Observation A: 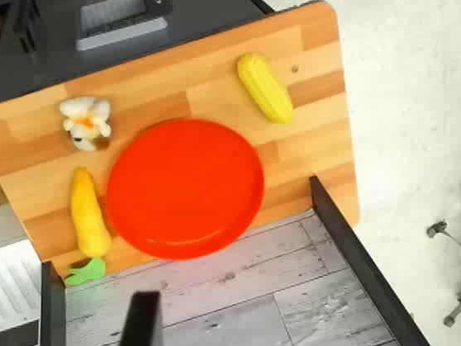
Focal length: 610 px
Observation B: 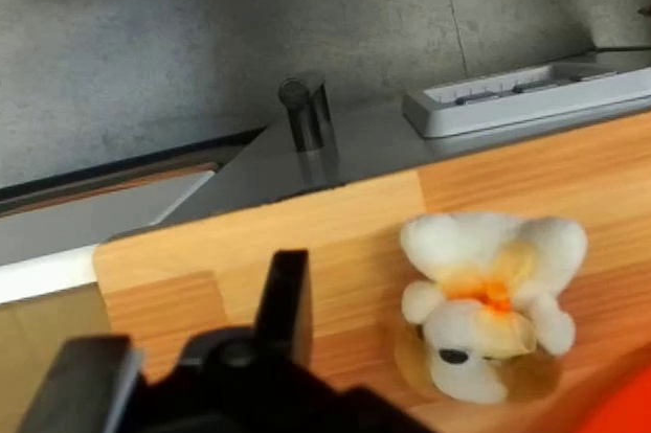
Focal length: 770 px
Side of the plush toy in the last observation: right.
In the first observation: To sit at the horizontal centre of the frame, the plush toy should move right.
